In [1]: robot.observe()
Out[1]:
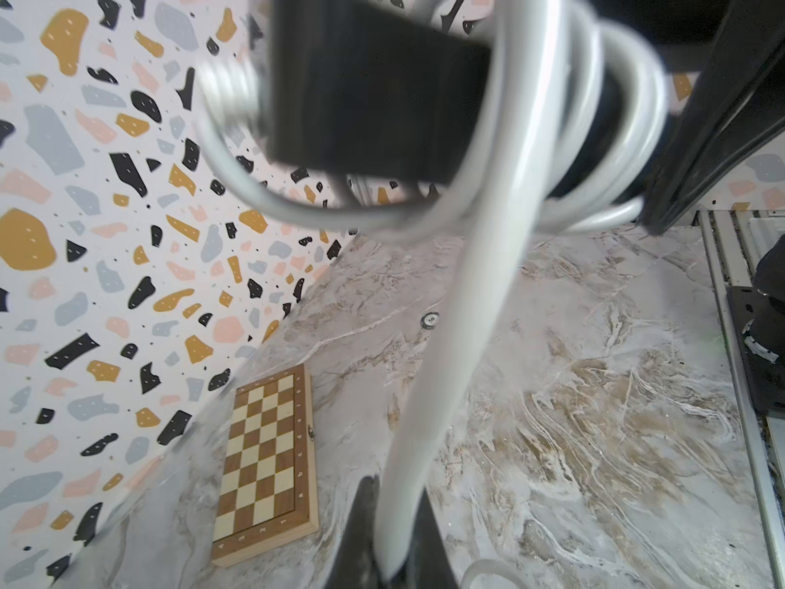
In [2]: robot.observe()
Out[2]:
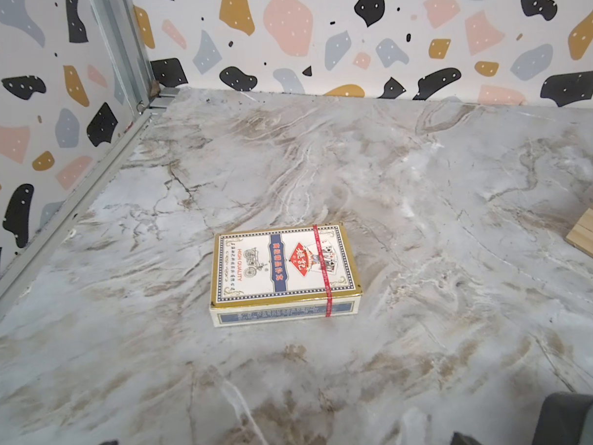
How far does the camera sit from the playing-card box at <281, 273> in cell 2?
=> 20.5 cm from the camera.
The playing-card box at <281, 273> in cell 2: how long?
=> Probably 8.9 cm.
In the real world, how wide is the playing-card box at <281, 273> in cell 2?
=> Around 6.0 cm across.
